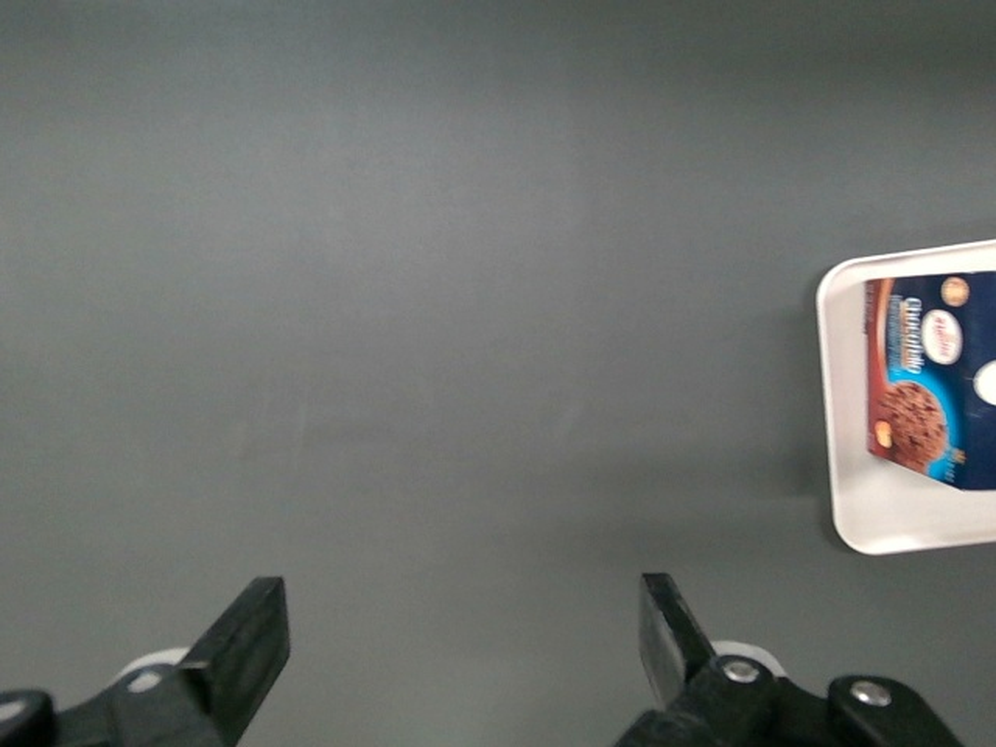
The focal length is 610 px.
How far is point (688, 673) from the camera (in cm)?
10.8
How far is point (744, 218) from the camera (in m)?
0.507
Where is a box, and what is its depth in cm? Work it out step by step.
Location: (928, 322)
Endpoints: (930, 276), (930, 476)
Apparent size = 476 - 276 = 200 px
True size ≈ 14.7 cm
Distance = focal length × true size / apparent size = 610 × 14.7 / 200 = 44.8 cm
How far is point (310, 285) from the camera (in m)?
0.521
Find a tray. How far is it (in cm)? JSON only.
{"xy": [890, 509], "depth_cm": 53.8}
